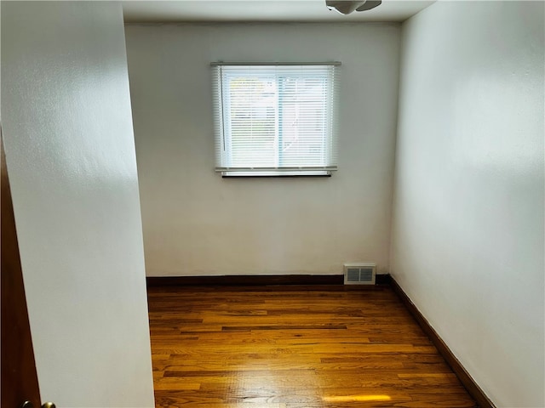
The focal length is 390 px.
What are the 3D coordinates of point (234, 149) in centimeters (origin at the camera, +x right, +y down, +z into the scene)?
(-33, -48, 342)

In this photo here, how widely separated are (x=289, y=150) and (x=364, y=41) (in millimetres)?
1115

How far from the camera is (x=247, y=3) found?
2682 mm

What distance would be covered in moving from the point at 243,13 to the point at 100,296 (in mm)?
2461

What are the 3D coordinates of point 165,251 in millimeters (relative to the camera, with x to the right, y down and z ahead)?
(-1007, 446, 3666)

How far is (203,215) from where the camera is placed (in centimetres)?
360

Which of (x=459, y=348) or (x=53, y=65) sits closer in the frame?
(x=53, y=65)

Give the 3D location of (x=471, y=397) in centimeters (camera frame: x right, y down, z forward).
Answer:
(111, 108, 218)

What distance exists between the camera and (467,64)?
2205 mm

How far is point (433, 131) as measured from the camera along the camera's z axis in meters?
2.69

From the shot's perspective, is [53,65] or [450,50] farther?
[450,50]

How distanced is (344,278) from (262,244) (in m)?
0.85

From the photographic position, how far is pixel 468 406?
212cm

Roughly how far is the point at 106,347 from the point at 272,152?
7.91 feet

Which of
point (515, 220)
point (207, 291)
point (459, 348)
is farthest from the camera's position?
point (207, 291)

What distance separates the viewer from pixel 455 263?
2.39m

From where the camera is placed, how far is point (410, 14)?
3.00 metres

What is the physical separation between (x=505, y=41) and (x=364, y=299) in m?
2.28

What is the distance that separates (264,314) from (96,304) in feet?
6.84

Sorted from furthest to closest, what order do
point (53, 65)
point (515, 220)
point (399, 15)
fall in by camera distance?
point (399, 15) > point (515, 220) > point (53, 65)

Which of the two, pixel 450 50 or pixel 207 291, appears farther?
pixel 207 291

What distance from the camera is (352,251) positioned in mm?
3693

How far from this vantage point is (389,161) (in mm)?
3518
